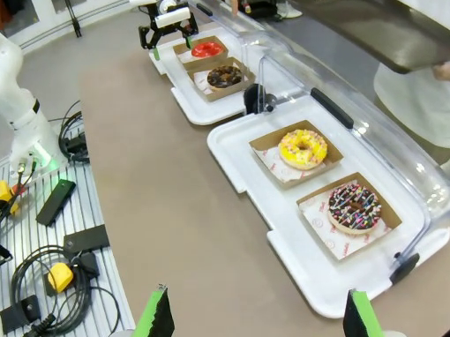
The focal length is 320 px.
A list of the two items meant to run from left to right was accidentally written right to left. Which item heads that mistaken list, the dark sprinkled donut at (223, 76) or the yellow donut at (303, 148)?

The yellow donut

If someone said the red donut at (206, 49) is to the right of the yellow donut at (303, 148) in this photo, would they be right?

No

